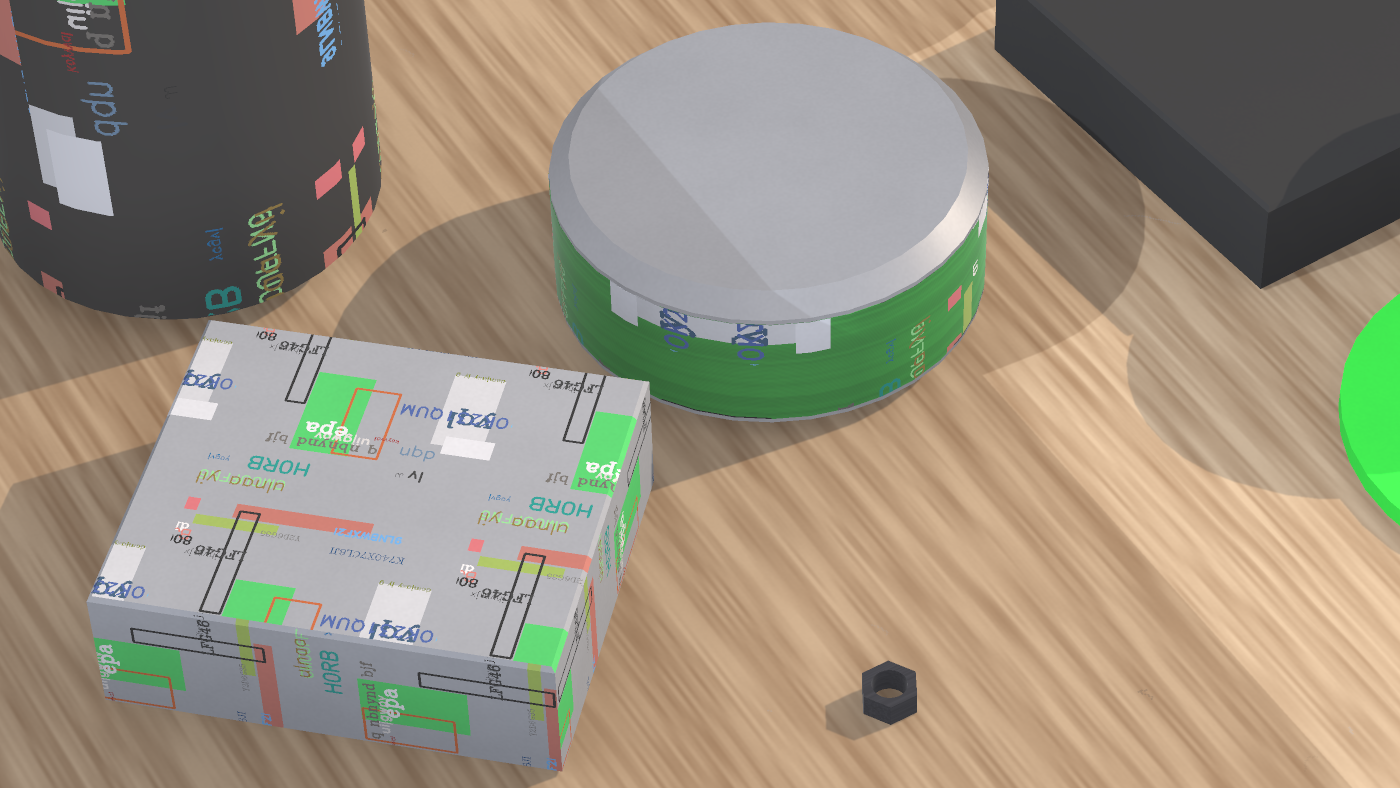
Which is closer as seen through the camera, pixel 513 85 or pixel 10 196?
pixel 10 196

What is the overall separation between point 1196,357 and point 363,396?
16.4 cm

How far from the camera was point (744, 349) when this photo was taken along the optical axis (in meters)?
0.77

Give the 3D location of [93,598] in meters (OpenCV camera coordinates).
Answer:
(-0.107, 0.036, 0.726)

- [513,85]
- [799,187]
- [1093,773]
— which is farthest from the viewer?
[513,85]

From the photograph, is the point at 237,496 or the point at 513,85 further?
the point at 513,85

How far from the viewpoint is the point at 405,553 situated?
732mm

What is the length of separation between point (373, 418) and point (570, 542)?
0.05 meters

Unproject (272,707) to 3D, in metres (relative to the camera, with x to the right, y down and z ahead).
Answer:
(-0.076, 0.056, 0.736)

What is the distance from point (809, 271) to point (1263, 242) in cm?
9.6

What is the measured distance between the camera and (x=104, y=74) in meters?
0.76

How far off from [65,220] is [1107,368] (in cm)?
20.3

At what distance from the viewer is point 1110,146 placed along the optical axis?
2.758ft

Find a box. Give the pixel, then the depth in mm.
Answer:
(377, 544), 733 mm

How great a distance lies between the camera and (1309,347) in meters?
0.80

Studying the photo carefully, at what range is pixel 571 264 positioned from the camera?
789mm

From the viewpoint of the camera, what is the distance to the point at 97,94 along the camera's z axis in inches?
30.18

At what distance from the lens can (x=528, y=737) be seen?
2.383 ft

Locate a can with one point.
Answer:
(769, 221)
